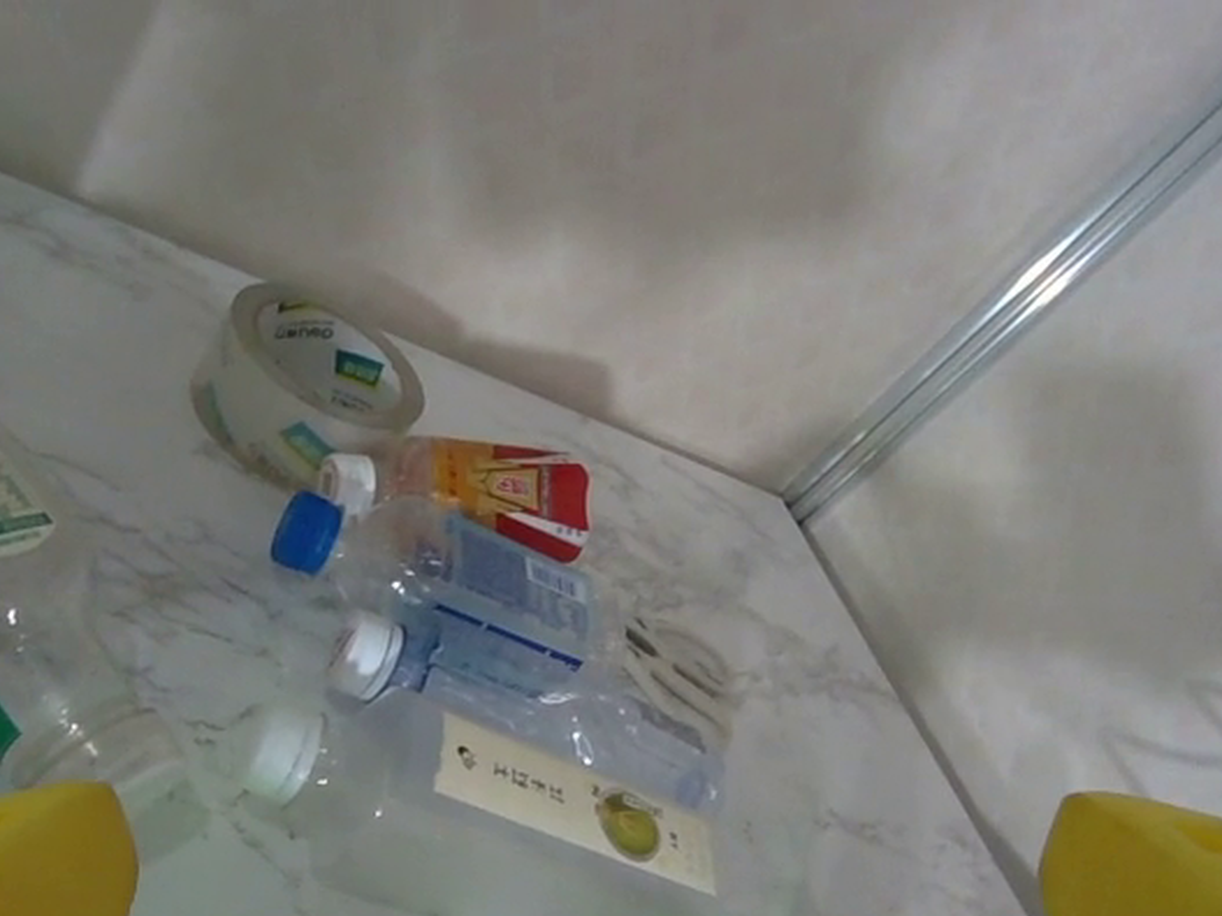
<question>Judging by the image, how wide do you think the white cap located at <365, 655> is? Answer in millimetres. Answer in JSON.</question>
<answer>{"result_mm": 23}</answer>
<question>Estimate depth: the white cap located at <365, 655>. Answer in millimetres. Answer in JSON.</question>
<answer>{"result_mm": 337}</answer>
